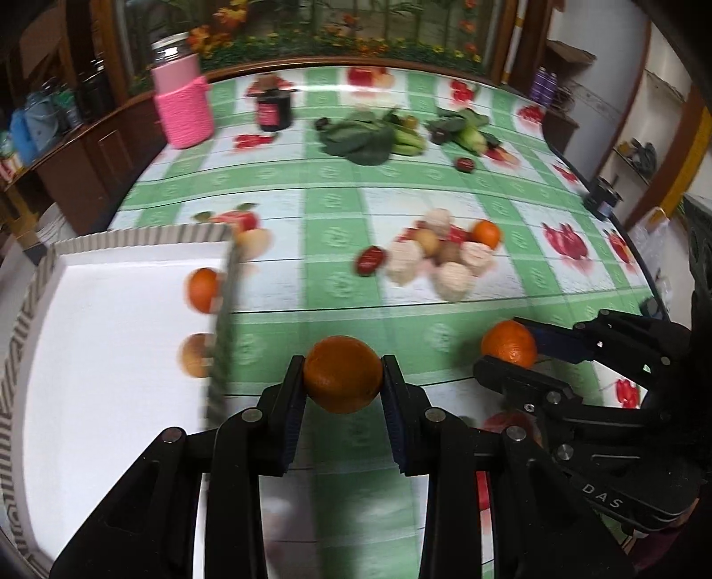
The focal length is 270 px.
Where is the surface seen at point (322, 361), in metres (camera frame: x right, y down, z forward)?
(-0.008, 0.026, 0.102)

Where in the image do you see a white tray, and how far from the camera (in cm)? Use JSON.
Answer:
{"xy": [111, 356], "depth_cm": 14.9}

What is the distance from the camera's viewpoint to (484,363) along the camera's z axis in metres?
0.122

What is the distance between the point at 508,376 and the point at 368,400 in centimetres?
6.9

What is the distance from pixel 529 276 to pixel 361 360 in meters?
0.212

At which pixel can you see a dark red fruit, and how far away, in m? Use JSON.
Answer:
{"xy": [370, 261], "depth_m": 0.200}

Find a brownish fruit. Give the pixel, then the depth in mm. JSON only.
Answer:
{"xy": [196, 354], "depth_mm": 142}

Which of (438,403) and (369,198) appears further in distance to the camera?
(369,198)

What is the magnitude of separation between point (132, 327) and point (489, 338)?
9.54 inches

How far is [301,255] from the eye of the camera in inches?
8.58

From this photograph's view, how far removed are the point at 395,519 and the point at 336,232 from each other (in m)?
0.220

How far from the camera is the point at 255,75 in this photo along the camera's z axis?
0.382 metres

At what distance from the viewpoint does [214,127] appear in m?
0.345

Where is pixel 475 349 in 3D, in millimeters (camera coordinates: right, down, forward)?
(95, 42, 179)

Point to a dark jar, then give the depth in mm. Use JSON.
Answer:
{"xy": [274, 107], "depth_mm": 315}

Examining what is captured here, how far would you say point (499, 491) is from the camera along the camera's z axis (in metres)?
0.049

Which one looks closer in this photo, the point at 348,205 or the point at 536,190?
the point at 348,205

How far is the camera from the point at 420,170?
0.299m

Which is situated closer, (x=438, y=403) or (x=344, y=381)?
(x=344, y=381)

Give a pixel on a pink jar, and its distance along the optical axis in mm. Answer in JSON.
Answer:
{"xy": [183, 107], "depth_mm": 270}

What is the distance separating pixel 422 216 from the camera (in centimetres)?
25.1

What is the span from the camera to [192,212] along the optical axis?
0.245m
